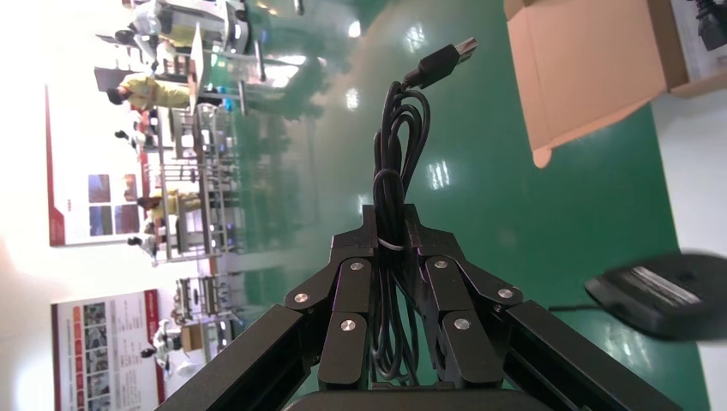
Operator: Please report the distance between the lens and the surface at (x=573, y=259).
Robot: 57.4 cm
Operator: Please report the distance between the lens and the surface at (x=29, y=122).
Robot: 381.1 cm
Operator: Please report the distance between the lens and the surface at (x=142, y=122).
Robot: 357.0 cm
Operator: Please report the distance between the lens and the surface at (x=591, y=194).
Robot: 54.3 cm
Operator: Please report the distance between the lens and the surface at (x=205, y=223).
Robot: 368.7 cm
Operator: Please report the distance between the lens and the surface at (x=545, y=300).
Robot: 61.8 cm
